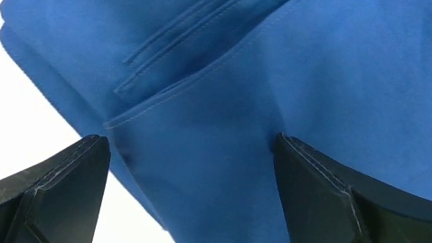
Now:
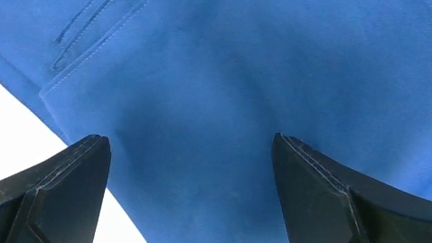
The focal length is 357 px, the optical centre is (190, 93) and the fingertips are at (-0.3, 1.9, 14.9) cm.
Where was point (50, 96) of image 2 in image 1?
[114, 130]
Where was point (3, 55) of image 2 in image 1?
[58, 70]
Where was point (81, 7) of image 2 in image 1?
[163, 29]
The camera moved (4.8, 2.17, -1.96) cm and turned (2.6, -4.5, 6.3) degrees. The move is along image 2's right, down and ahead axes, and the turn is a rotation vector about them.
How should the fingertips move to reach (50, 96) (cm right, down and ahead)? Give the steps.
In image 1: (114, 130)
Lens distortion: small
Corrected for the turn = (114, 130) rotated by (-2.6, 4.5, -6.3) degrees = (148, 152)
Disparity in x = 148 - 50 = 98 px
Pixels from centre = 148 - 190 = -42 px
Depth = (focal length × move right - pixels from centre × move ahead) / disparity = (357 × 4.8 - (-42) × (-1.96)) / 98 = (1713.6 - 82.32) / 98 = 1631.28 / 98 = 16.6 cm
Right of the camera = (x - centre x) × depth / focal length = (50 - 190) × 16.6 / 357 = -6.5 cm
Down from the camera = (y - centre y) × depth / focal length = (96 - 93) × 16.6 / 357 = 0.1 cm
Offset = (right, down, depth) - fingertips = (-6.5, 0.1, 16.6) - (-0.3, 1.9, 14.9) = (-6.2, -1.8, 1.7) cm
Between the fingers? no
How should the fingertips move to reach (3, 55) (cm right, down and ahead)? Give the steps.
In image 1: (58, 70)
Lens distortion: small
Corrected for the turn = (58, 70) rotated by (-2.6, 4.5, -6.3) degrees = (88, 99)
Disparity in x = 88 - 3 = 85 px
Pixels from centre = 88 - 190 = -102 px
Depth = (focal length × move right - pixels from centre × move ahead) / disparity = (357 × 4.8 - (-102) × (-1.96)) / 85 = (1713.6 - 199.92) / 85 = 1513.68 / 85 = 17.8 cm
Right of the camera = (x - centre x) × depth / focal length = (3 - 190) × 17.8 / 357 = -9.3 cm
Down from the camera = (y - centre y) × depth / focal length = (55 - 93) × 17.8 / 357 = -1.9 cm
Offset = (right, down, depth) - fingertips = (-9.3, -1.9, 17.8) - (-0.3, 1.9, 14.9) = (-9.0, -3.8, 2.9) cm
Between the fingers? no
